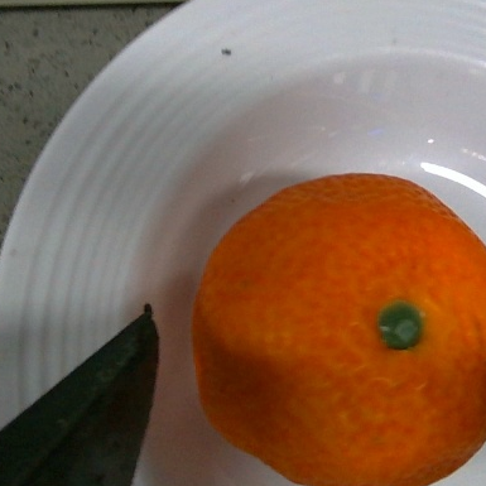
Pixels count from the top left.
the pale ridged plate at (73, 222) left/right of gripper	left
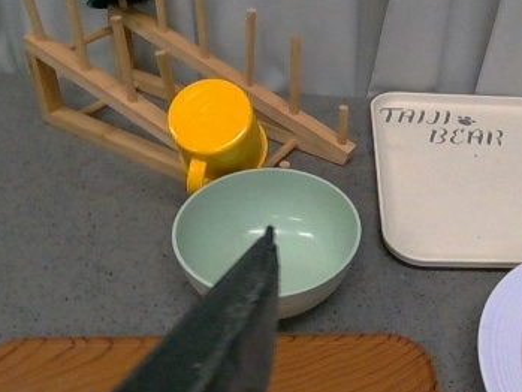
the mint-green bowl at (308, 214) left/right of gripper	left
